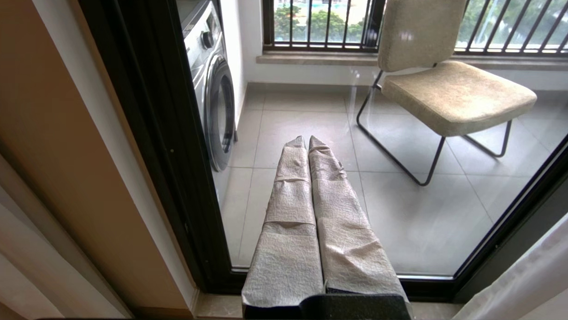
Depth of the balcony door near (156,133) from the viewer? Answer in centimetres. about 62.8 cm
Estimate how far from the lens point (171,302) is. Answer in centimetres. about 90.3 cm
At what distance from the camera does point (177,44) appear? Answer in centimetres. about 53.0 cm
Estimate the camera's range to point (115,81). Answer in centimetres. about 51.4 cm
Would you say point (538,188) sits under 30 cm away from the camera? no
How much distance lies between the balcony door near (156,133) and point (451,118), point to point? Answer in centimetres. about 112.4 cm
